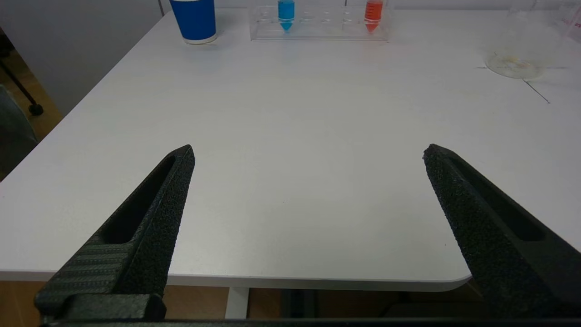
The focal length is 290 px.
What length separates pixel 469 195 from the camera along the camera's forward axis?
90mm

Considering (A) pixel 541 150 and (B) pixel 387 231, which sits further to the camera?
(A) pixel 541 150

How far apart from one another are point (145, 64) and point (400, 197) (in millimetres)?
429

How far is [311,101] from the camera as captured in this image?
377 millimetres

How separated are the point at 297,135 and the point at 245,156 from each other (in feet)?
0.212

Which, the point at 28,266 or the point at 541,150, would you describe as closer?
the point at 28,266

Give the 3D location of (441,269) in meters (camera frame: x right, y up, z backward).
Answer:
(0.115, -0.080, -0.216)

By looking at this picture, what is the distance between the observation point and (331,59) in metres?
0.466

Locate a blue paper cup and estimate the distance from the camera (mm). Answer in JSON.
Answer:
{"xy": [195, 20], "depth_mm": 478}

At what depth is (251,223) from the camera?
247 mm

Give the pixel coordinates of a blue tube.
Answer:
(286, 12)

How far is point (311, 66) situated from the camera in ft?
1.470

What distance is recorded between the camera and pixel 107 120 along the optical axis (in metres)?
0.354

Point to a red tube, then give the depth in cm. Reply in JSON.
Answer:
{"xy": [373, 13], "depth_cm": 50.5}

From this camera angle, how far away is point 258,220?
0.817ft

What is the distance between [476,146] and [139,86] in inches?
17.15

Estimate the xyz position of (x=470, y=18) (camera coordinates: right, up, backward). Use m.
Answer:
(0.382, 0.299, -0.607)

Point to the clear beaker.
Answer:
(517, 41)

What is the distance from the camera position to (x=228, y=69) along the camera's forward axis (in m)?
0.447

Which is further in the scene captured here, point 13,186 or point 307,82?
point 307,82

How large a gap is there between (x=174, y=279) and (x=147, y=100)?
0.848 feet
